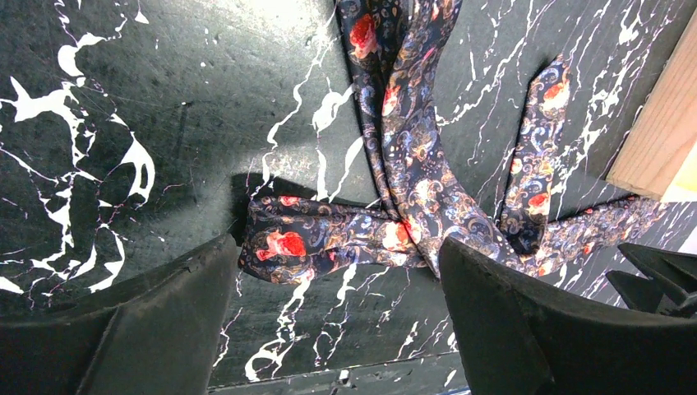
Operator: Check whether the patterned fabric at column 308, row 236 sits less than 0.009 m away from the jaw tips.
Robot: no
